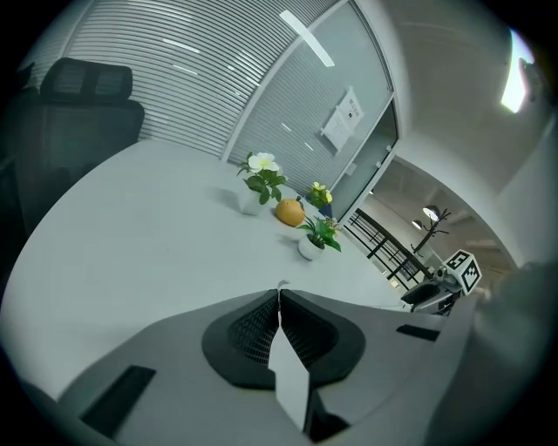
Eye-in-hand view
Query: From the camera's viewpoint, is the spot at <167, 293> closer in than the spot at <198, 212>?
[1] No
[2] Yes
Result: 2
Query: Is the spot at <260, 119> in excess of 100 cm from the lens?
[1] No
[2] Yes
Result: 1
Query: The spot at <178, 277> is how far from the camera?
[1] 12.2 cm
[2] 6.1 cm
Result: 1
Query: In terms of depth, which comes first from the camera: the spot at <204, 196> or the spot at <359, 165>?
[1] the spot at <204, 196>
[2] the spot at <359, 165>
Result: 1
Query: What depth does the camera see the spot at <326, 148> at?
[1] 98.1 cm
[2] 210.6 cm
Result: 1
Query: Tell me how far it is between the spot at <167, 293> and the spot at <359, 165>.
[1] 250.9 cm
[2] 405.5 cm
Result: 1
